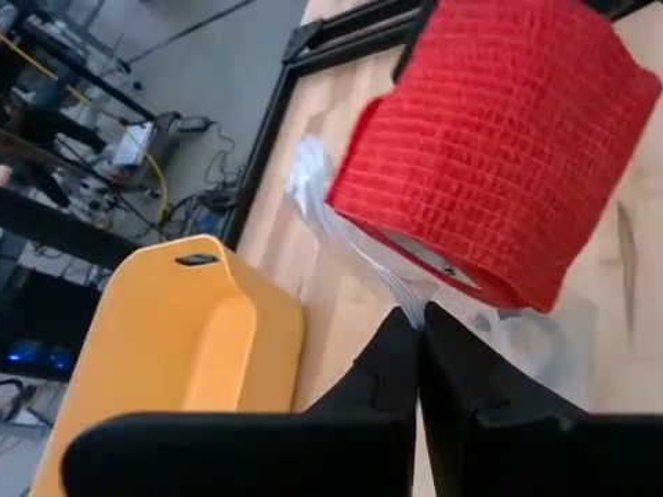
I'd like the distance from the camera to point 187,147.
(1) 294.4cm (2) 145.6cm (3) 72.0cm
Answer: (1)
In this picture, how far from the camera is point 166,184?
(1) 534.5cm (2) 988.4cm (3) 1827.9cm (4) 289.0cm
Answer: (4)
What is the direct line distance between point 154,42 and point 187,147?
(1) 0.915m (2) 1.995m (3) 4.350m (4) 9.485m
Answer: (2)
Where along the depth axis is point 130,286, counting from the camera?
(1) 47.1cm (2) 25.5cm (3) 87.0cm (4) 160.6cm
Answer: (1)
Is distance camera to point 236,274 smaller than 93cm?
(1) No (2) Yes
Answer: (2)
